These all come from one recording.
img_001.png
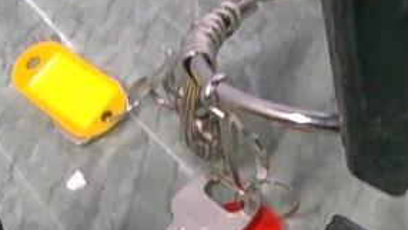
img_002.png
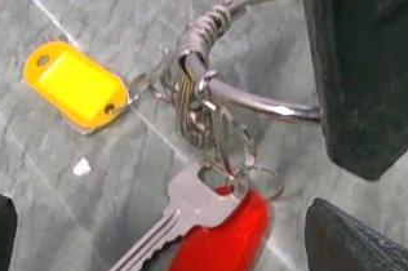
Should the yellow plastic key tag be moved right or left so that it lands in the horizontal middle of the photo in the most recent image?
right

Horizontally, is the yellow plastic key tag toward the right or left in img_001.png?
left

